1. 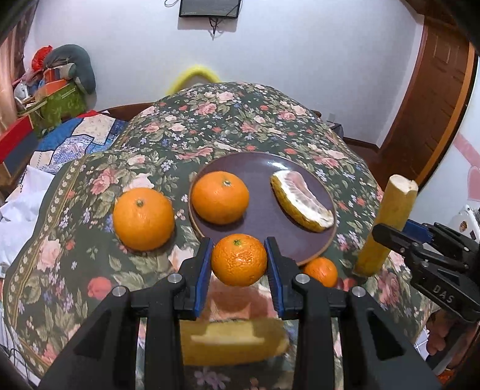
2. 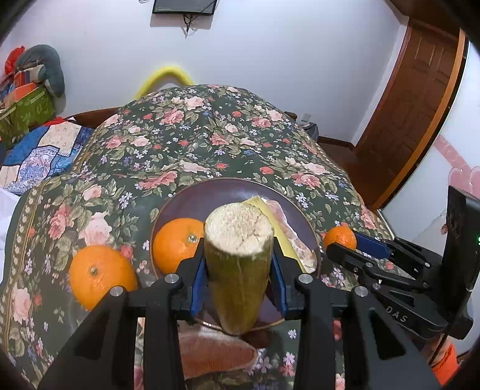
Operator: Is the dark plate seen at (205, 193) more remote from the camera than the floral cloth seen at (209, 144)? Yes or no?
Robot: no
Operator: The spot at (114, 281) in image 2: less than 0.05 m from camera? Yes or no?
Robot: no
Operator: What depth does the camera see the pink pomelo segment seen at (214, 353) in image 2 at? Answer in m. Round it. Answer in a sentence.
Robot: Its depth is about 0.11 m.
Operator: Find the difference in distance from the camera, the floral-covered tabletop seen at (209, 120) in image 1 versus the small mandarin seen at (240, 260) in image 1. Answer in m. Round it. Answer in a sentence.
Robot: It's 0.39 m deeper.
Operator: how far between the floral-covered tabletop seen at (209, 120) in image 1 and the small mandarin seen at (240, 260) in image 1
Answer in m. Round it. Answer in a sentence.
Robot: I'd say 0.46 m.
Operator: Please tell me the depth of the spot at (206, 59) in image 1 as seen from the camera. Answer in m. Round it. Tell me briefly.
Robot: 1.10 m from the camera.
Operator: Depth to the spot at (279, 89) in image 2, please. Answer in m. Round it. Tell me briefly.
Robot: Estimated at 1.37 m.
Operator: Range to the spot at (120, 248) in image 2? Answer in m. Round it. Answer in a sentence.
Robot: I'd say 0.17 m.
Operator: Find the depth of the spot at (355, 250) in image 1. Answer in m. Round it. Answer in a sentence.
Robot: It's roughly 0.21 m from the lens.
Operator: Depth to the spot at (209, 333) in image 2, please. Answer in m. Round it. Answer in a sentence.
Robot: The depth is 0.13 m.
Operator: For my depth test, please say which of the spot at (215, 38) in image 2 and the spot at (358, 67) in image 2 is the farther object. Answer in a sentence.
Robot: I think the spot at (358, 67) in image 2.
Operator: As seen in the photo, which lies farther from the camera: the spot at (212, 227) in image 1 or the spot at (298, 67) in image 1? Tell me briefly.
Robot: Probably the spot at (298, 67) in image 1.
